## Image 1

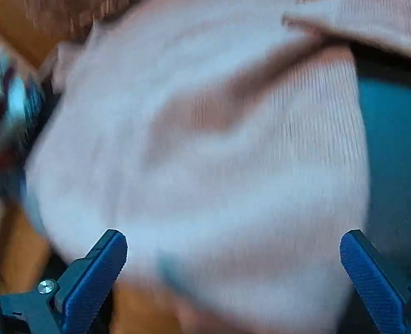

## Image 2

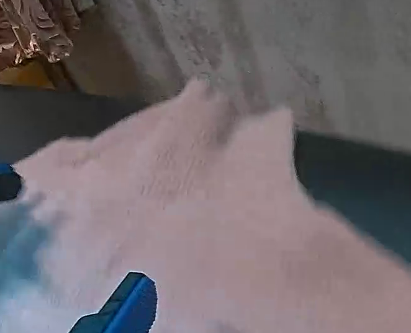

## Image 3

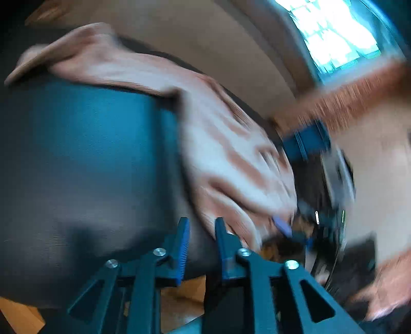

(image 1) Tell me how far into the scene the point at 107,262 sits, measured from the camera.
About 0.095 m

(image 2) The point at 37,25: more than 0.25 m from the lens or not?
Yes

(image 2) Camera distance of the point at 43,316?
About 0.210 m

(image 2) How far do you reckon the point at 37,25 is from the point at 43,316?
About 0.457 m

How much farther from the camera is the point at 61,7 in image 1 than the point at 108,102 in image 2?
0.288 m

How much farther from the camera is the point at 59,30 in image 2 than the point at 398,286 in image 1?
0.473 m

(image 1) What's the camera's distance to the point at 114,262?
About 0.101 m

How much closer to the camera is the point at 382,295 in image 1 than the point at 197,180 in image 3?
0.131 m

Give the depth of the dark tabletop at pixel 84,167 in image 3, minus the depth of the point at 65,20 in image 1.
-0.570 m

